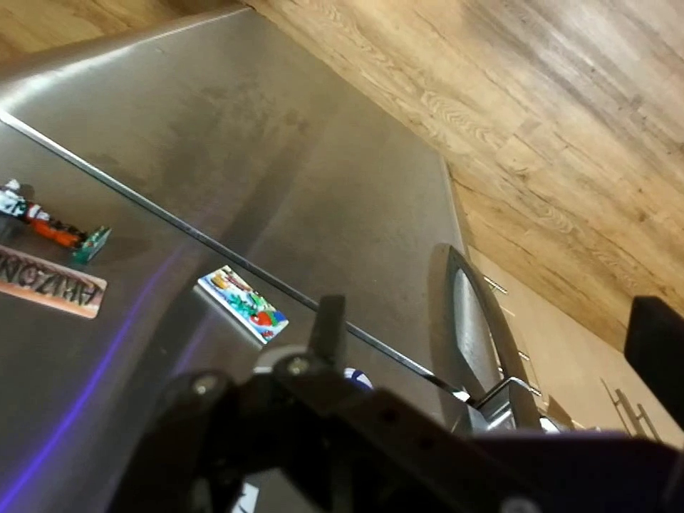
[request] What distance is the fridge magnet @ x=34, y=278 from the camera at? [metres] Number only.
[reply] 0.395
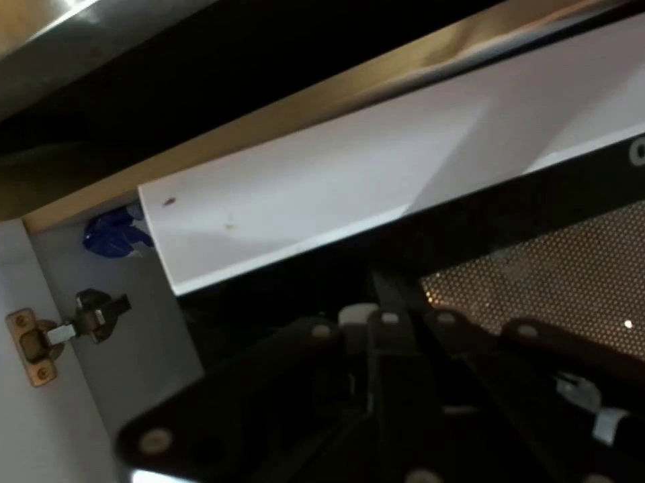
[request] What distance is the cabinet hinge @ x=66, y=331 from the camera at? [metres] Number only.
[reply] 0.400
